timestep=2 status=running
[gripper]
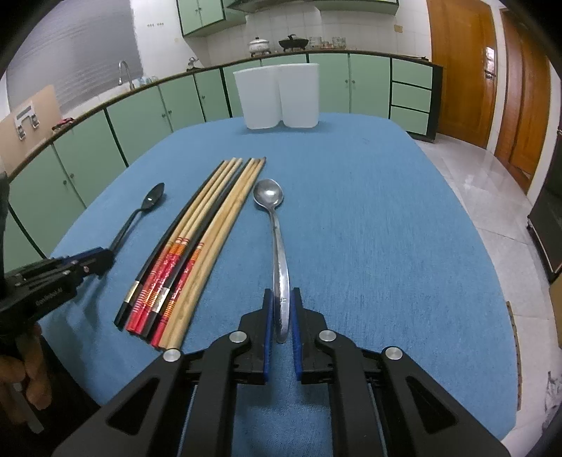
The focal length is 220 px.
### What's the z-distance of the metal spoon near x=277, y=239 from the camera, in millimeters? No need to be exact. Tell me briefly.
Around 157 millimeters.

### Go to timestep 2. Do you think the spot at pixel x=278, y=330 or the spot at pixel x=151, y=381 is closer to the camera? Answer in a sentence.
It's the spot at pixel x=151, y=381.

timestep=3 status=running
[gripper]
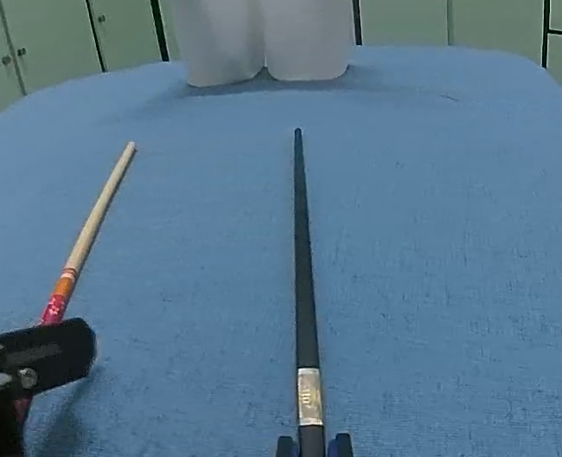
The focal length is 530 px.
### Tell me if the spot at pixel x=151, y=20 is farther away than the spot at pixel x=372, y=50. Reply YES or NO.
YES

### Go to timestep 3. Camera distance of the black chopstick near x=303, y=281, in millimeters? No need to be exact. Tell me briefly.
Approximately 184 millimeters.

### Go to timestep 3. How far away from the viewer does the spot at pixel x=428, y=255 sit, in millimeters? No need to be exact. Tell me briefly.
193 millimeters from the camera.

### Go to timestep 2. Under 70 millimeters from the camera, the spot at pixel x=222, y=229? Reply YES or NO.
NO

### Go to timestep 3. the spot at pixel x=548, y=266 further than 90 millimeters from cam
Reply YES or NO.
YES

